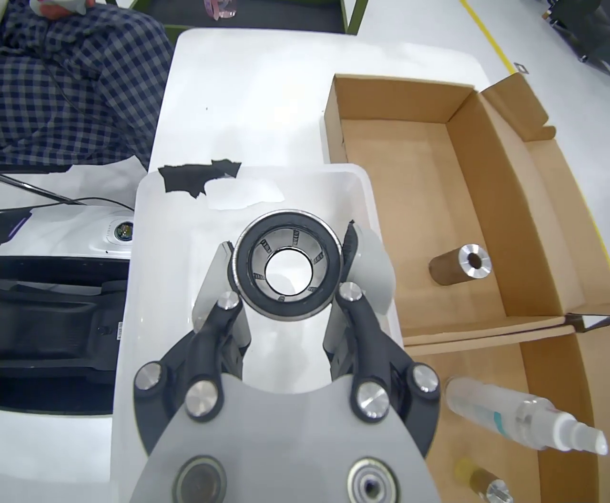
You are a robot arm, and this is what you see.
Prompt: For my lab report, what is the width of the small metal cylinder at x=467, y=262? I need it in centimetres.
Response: Approximately 3.6 centimetres.

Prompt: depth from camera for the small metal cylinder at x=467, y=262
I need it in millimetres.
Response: It's roughly 227 millimetres from the lens.

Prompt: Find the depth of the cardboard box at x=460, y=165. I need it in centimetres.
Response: Depth: 32.6 centimetres.

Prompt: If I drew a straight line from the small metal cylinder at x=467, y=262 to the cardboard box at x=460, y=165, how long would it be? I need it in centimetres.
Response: I get 18.1 centimetres.

